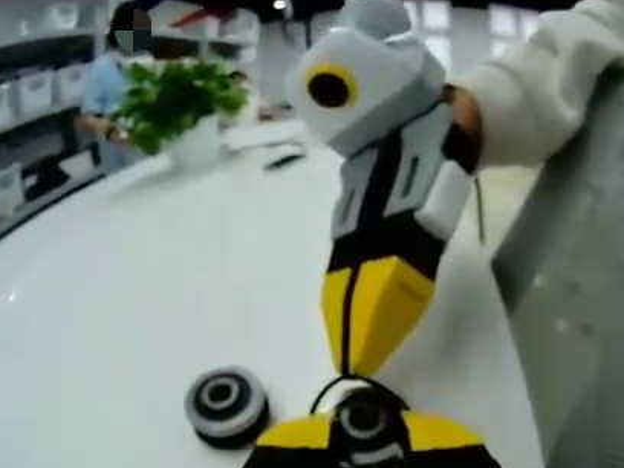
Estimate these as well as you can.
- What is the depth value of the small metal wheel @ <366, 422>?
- 11.6 centimeters
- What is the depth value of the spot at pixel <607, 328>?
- 11.7 centimeters
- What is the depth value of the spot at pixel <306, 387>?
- 16.1 centimeters
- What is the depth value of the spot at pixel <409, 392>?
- 14.8 centimeters
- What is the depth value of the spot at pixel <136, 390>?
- 16.7 centimeters
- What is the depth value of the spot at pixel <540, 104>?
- 17.8 centimeters
